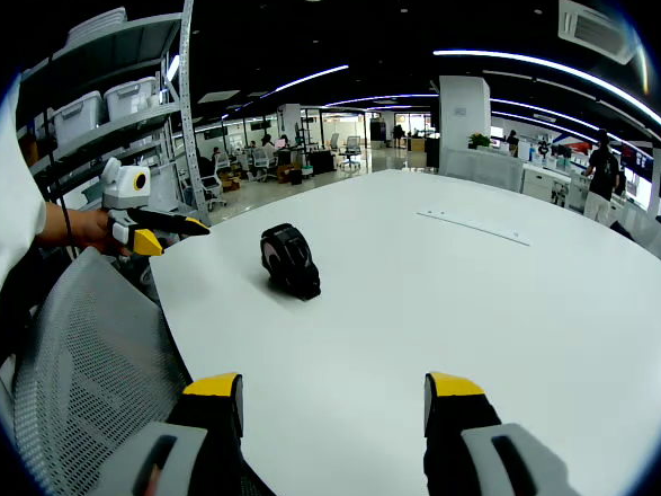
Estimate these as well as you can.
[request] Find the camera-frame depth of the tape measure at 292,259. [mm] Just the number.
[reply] 302
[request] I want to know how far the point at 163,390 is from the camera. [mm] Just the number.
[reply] 179
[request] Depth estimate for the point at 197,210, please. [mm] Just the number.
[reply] 987
